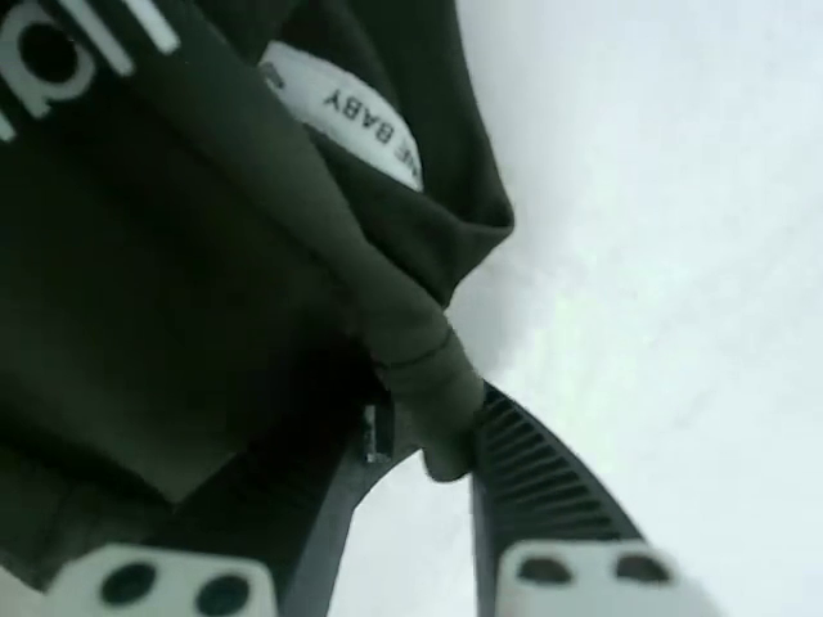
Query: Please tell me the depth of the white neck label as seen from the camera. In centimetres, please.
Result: Around 9.0 cm
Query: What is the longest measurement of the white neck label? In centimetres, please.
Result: Around 2.8 cm
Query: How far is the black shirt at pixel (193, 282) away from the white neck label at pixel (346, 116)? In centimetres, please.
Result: Around 4.6 cm
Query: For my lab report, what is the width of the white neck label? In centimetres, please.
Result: Around 1.0 cm
